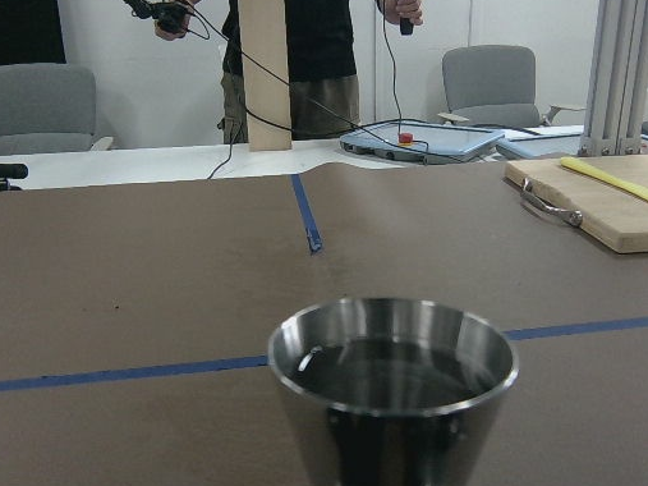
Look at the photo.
In this image, the depth of the spot at column 538, row 13 is roughly 8.5 ft.
The spot at column 109, row 37 has a depth from the camera of 7.7 ft.
Relative to the camera, the spot at column 160, row 484 sits at a depth of 0.8 ft.
From the camera's viewpoint, the farther of the spot at column 548, row 228 and the spot at column 58, row 123 is the spot at column 58, row 123.
The distance from the camera to the spot at column 339, row 472 is 0.6 ft.
The distance between the lens and the spot at column 470, row 0 is 8.2 ft.
